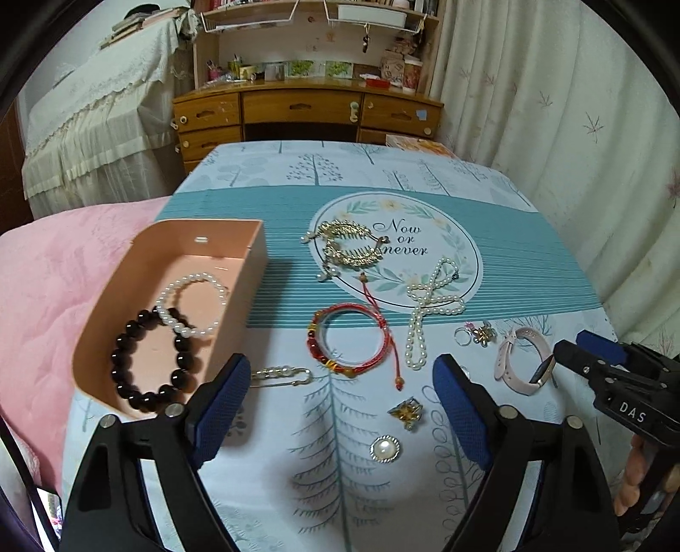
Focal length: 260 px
Q: I want to know how far point x=409, y=265 is from the camera. Tell me briefly.
A: It's 26.1 cm away.
Q: I'm trying to tell which is farther from the camera, point x=148, y=170 or point x=177, y=306. Tell me briefly.
A: Farther: point x=148, y=170
Q: Need to know how much deeper point x=429, y=79 is than point x=485, y=98. Tell me briefly.
A: The gap is 27.9 cm.
Q: Could you estimate how far point x=277, y=135 is from the camera? Tell me briefly.
A: The camera is 97.5 cm from point x=277, y=135.
Q: Tell me how far into the scene point x=310, y=307 sits, measured from the camera. Tell me briefly.
A: Its depth is about 21.8 cm.
